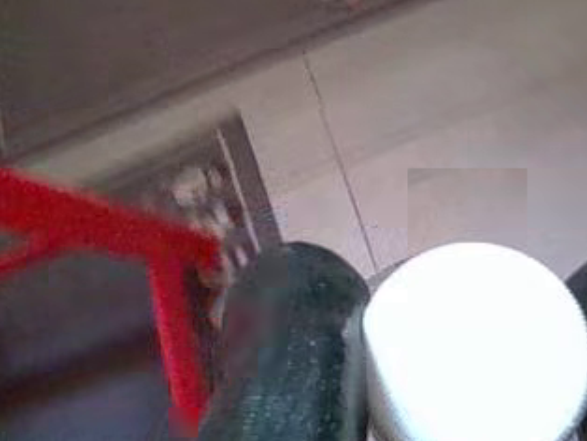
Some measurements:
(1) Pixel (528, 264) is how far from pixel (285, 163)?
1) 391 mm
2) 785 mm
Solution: 2) 785 mm
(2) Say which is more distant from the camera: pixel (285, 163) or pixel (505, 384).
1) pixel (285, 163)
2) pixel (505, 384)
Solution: 1) pixel (285, 163)
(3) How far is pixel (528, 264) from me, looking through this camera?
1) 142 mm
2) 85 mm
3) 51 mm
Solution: 2) 85 mm
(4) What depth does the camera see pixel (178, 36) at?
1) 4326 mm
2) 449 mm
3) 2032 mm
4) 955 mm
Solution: 4) 955 mm
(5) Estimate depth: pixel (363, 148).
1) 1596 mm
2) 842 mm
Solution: 2) 842 mm
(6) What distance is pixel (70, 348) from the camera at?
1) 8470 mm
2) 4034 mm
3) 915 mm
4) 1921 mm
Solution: 3) 915 mm
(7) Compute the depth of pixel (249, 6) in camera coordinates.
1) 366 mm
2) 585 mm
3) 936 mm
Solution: 3) 936 mm
